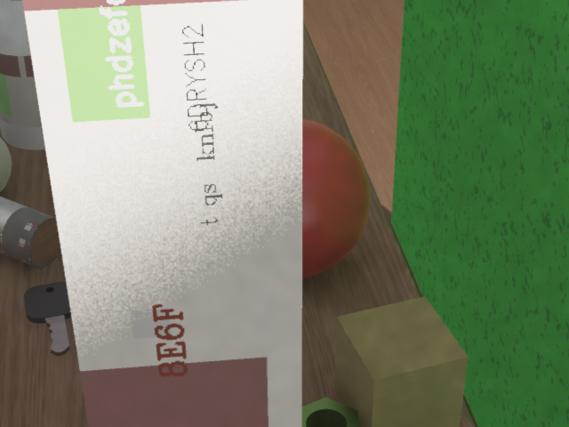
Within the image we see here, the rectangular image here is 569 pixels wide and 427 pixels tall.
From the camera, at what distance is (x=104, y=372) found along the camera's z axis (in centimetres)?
24.9

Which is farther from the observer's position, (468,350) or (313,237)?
(468,350)

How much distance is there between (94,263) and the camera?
23.1 cm

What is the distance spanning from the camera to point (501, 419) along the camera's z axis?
124.8cm

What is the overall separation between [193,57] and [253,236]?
1.73 inches

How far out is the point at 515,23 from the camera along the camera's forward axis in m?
1.08

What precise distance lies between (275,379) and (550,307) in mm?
847

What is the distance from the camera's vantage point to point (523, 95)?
1077 millimetres

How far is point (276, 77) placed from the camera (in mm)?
211

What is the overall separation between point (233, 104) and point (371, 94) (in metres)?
1.86

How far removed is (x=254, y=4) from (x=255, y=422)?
0.355 ft

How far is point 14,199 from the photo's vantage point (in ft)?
1.92

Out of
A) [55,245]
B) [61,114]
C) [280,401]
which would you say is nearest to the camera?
[61,114]

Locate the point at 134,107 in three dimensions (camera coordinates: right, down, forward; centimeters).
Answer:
(-2.9, -2.1, 21.1)

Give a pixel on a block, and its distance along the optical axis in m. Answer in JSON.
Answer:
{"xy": [400, 366], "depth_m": 0.418}

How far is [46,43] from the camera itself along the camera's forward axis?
20.2 centimetres

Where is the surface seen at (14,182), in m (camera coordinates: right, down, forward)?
(-0.149, -0.017, 0.600)

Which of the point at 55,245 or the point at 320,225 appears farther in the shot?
the point at 55,245
